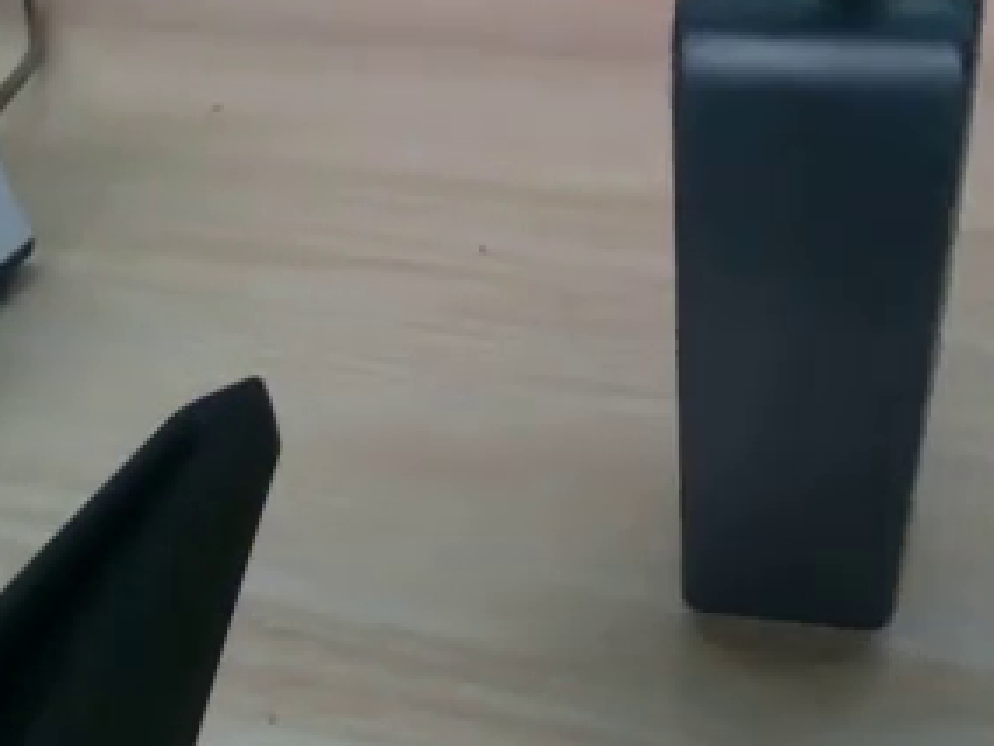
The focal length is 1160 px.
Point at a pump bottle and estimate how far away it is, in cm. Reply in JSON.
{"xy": [824, 285], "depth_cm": 15.0}
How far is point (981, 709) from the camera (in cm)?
19.5
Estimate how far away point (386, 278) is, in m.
0.31
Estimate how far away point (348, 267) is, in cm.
31.8
